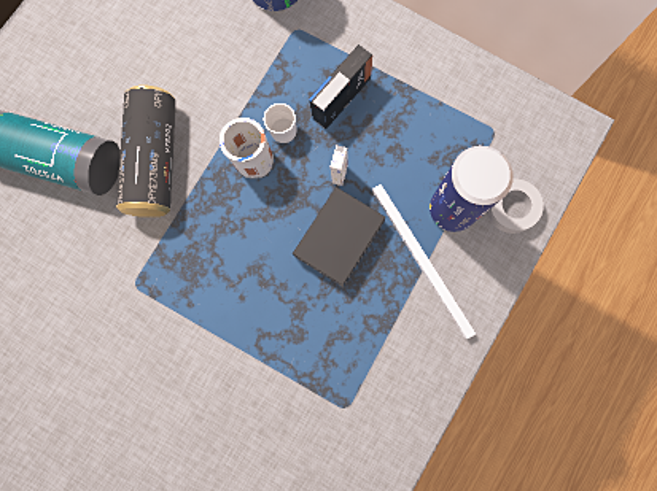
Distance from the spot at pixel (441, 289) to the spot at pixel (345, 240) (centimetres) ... 11
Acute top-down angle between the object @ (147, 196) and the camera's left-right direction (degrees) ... 90
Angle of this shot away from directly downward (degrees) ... 9
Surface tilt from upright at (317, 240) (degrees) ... 90
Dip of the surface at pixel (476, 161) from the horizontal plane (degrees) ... 0
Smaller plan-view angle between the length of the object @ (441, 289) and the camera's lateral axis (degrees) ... 59
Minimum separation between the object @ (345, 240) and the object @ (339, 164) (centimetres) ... 1
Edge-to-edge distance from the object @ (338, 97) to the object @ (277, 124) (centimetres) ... 2
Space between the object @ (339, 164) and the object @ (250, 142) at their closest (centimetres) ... 7
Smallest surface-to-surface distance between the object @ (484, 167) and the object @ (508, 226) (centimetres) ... 1
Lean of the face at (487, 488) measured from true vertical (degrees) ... 90
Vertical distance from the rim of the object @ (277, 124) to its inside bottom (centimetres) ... 3
